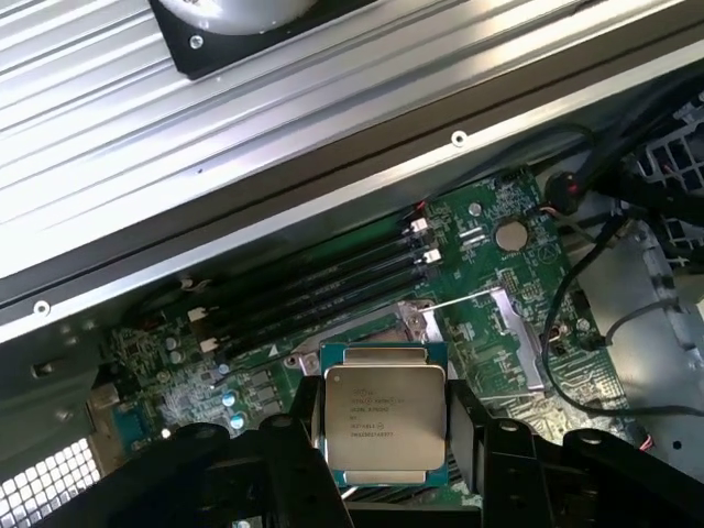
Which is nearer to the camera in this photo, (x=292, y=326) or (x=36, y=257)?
(x=292, y=326)

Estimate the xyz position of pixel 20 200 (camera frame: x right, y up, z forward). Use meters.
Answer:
(-0.246, 0.051, 0.317)

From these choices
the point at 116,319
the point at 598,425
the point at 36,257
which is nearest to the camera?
the point at 116,319

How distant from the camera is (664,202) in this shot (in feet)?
0.817

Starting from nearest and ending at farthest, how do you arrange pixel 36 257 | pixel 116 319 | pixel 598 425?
pixel 116 319, pixel 598 425, pixel 36 257

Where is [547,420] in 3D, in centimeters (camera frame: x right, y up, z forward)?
(12.6, -9.8, 27.7)

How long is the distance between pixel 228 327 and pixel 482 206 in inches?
7.25

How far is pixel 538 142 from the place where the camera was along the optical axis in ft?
0.741

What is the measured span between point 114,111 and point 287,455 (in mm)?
320

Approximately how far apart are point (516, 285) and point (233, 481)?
0.763ft

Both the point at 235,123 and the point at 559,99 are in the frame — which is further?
the point at 235,123

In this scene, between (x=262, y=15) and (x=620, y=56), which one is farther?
(x=262, y=15)

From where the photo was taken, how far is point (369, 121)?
0.311 metres

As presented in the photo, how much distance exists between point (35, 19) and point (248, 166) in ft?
0.643

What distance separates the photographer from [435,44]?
0.308 meters

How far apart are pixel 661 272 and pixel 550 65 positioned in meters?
0.229

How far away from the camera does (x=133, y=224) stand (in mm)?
131

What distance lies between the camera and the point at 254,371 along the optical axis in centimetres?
28.3

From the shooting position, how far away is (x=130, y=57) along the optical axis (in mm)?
317

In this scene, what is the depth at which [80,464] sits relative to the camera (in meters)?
0.235

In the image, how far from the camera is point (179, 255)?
0.433ft

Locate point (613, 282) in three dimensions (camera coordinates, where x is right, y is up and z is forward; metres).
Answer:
(0.179, -0.009, 0.293)

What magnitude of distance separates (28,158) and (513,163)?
1.135 feet
